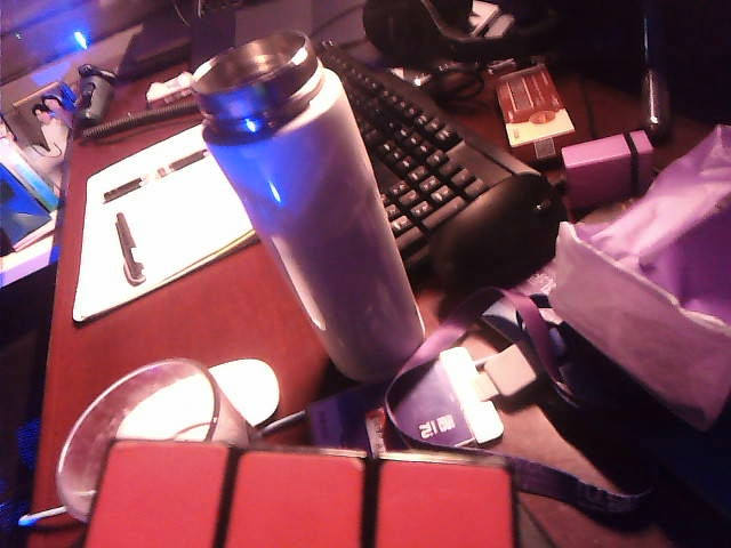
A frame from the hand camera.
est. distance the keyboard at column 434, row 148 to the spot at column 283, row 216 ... 0.233 m
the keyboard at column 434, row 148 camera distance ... 0.434 m
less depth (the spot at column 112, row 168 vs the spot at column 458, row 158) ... The spot at column 458, row 158
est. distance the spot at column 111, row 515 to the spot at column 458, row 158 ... 0.380 m
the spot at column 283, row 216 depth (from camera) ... 0.235 m
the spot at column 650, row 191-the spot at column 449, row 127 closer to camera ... The spot at column 650, row 191
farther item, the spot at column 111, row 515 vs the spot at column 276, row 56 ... The spot at column 276, row 56
